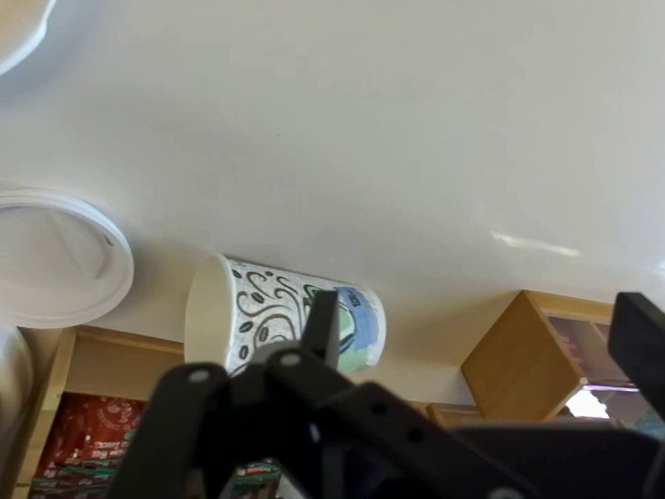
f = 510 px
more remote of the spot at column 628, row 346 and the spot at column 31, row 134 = the spot at column 31, row 134
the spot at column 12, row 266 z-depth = 30 centimeters
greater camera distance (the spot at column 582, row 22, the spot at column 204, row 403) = the spot at column 582, row 22
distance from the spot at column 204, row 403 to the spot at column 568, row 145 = 31 centimeters
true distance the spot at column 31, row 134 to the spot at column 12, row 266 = 8 centimeters
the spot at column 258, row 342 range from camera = 29 centimeters
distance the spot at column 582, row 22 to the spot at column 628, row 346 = 21 centimeters
